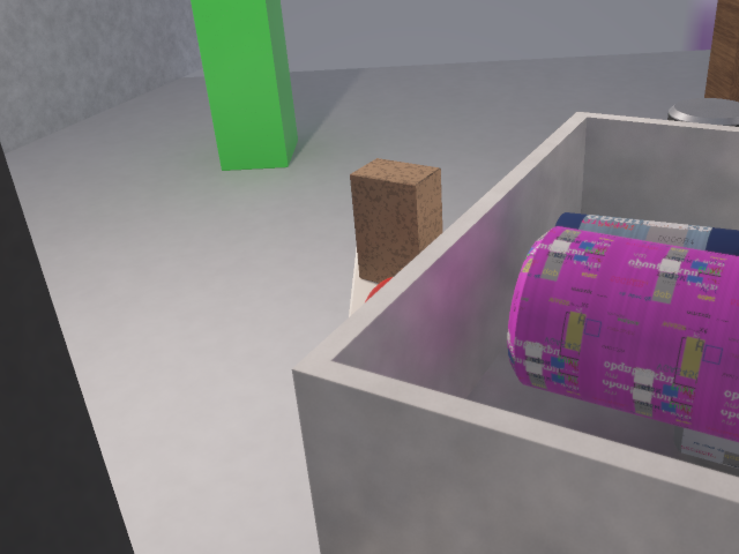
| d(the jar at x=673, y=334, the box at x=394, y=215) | 29.5 cm |
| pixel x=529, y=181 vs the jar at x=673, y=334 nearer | The jar at x=673, y=334 |
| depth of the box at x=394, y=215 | 58.7 cm |
